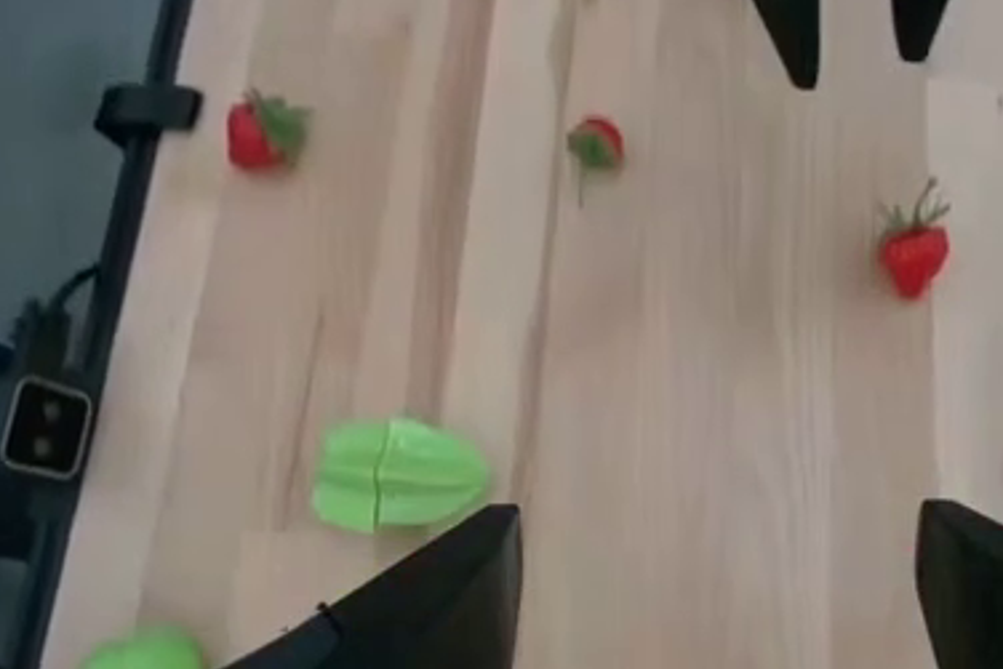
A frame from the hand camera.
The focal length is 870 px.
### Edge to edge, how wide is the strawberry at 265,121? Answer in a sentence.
The real width of the strawberry at 265,121 is roughly 38 mm.

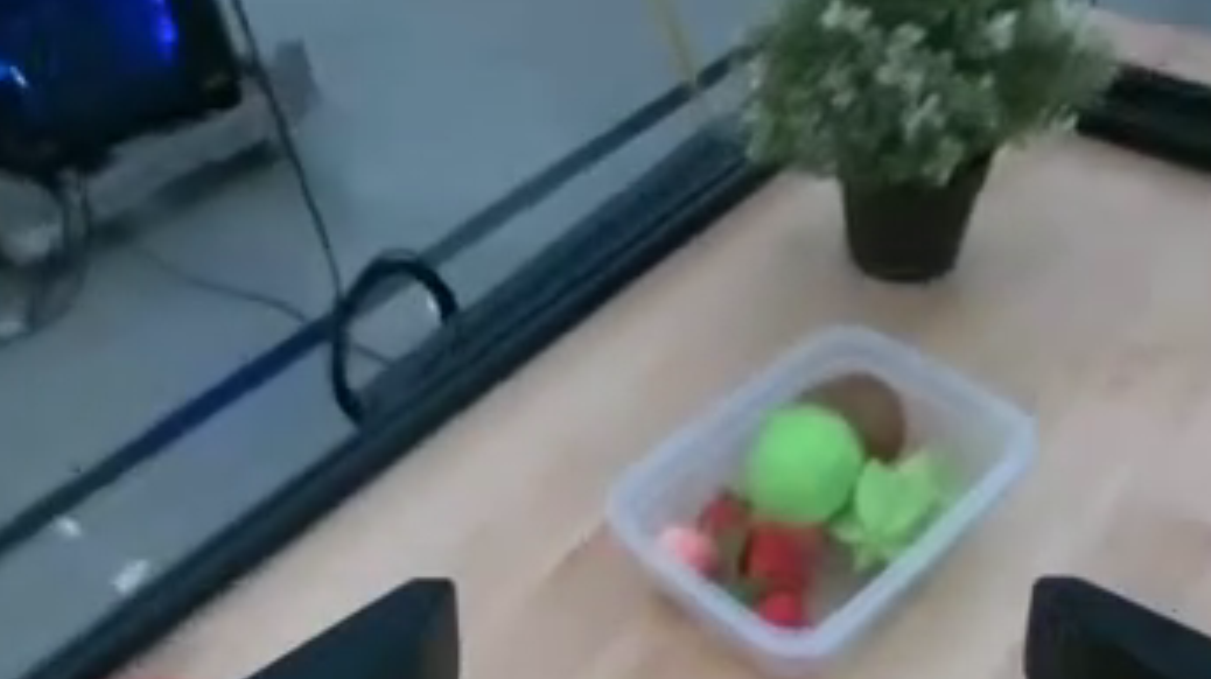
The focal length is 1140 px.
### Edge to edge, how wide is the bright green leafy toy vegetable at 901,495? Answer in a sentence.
The real width of the bright green leafy toy vegetable at 901,495 is roughly 35 mm.

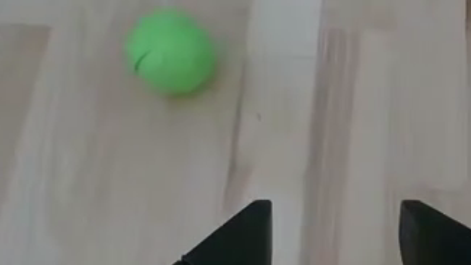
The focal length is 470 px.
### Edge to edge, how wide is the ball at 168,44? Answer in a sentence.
The real width of the ball at 168,44 is roughly 51 mm.

